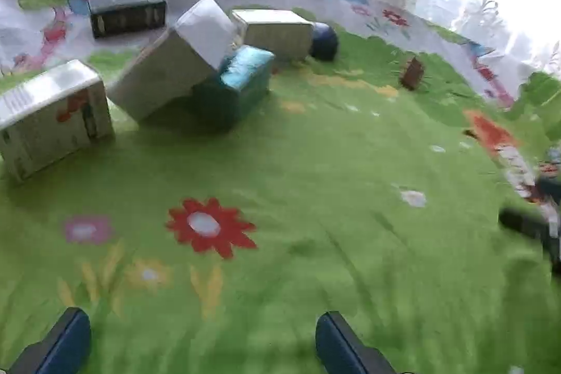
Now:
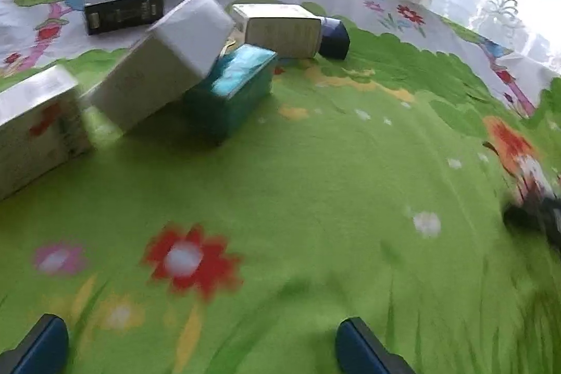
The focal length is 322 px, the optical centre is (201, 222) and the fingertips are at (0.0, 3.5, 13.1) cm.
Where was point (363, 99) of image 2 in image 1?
[352, 94]
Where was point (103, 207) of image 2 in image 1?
[125, 184]
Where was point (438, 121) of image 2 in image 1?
[421, 114]
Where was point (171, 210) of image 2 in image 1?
[188, 185]
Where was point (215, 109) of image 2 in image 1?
[226, 99]
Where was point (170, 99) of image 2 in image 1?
[184, 91]
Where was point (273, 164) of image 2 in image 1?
[275, 148]
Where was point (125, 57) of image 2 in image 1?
[145, 52]
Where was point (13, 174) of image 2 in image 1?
[38, 156]
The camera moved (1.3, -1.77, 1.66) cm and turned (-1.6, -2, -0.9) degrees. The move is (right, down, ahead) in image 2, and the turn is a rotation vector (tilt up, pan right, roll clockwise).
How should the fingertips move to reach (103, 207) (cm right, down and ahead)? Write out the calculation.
In image 1: (125, 184)
Lens distortion: small
Corrected for the turn = (125, 184) rotated by (1.6, 2, 0.9) degrees = (137, 174)
Parallax in x = 137 − 103 = 34 px
Pixels from centre = 137 − 201 = -64 px
Depth = (focal length × move right − pixels from centre × move ahead) / parallax = (322 × 1.3 − (-64) × 1.66) / 34 = (418.6 − (-106.24)) / 34 = 524.84 / 34 = 15.4 cm
Right of the camera ≈ -4.9 cm
Down from the camera ≈ -0.8 cm
Offset = (right, down, depth) − fingertips = (-4.9, -0.8, 15.4) − (0.0, 3.5, 13.1) = (-4.9, -4.3, 2.3) cm
Between the fingers? no
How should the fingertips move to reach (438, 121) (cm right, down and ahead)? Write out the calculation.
In image 1: (421, 114)
Lens distortion: too large to triangulate
Estimated depth ≈ 20.4 cm
Right of the camera ≈ 19.7 cm
Down from the camera ≈ -8.5 cm
Offset = (right, down, depth) − fingertips = (19.7, -8.5, 20.4) − (0.0, 3.5, 13.1) = (19.7, -12.0, 7.3) cm
Between the fingers? no
